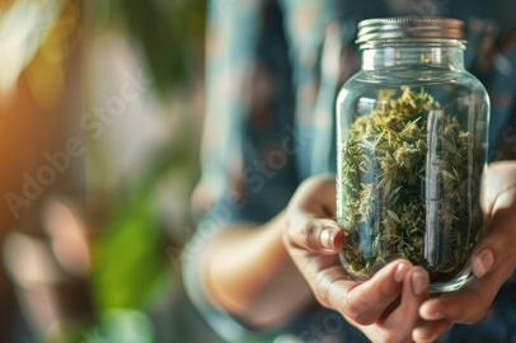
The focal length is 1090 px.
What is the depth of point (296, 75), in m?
0.857
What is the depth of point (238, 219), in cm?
86.8
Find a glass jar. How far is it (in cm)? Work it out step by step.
Location: (411, 150)
Endpoints: (411, 18), (431, 290)
Apparent span = √((431 − 411)² + (290 − 18)²) = 273 px
True span ≈ 16.5 cm
Depth = focal length × true span / apparent span = 1090 × 16.5 / 273 = 65.9 cm
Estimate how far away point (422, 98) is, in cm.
66.0
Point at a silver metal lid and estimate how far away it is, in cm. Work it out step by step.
Location: (409, 28)
Endpoints: (359, 29), (463, 27)
Apparent span = √((463 − 359)² + (29 − 27)²) = 104 px
True span ≈ 6.3 cm
Depth = focal length × true span / apparent span = 1090 × 6.3 / 104 = 66.0 cm
